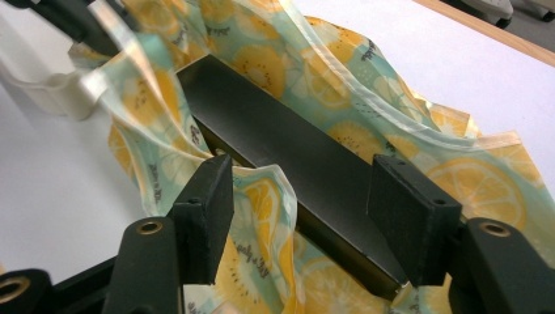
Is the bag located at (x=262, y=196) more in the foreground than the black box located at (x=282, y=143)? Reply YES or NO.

YES.

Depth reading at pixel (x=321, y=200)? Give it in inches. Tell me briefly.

Estimated at 5.9in.

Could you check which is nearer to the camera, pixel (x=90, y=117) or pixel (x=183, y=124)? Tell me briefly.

Looks like pixel (x=183, y=124).

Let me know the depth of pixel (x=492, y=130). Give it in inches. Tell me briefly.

Estimated at 10.2in.

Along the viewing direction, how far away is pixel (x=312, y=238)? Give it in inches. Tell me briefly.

Around 6.2in.

